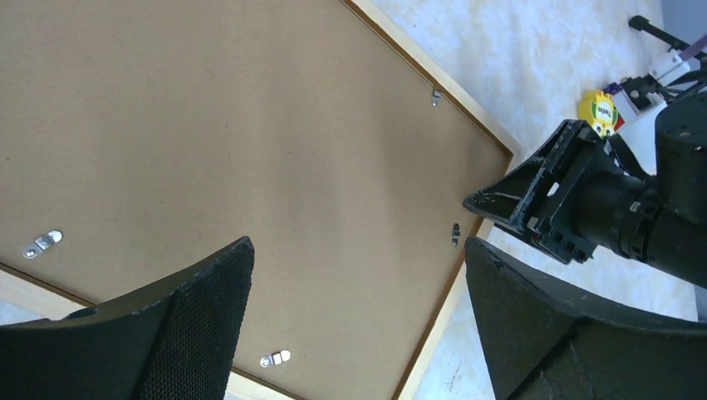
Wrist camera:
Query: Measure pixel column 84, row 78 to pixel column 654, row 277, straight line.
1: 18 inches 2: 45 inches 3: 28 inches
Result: 3
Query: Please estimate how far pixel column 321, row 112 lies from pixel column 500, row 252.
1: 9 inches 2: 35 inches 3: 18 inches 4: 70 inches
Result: 1
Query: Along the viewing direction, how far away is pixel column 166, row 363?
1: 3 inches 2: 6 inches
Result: 1
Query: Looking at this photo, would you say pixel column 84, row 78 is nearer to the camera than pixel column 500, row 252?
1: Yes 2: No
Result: 2
